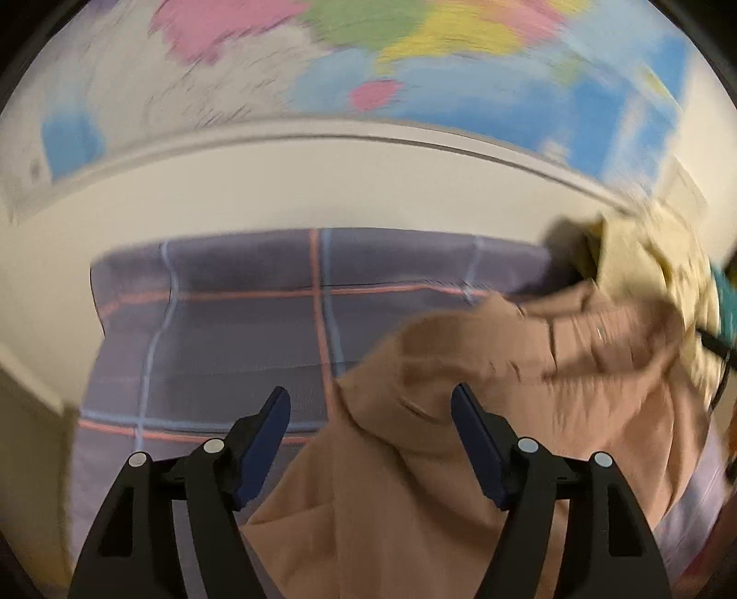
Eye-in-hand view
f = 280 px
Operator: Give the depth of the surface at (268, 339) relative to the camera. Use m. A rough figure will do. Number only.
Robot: 0.24
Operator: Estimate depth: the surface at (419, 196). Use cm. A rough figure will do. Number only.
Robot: 24
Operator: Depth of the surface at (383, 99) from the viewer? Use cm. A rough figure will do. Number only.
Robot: 18
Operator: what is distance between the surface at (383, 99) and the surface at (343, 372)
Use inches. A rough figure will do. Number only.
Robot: 9
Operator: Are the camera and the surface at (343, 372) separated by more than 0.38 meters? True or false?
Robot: false
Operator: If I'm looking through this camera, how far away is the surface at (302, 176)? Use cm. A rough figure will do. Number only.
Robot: 22
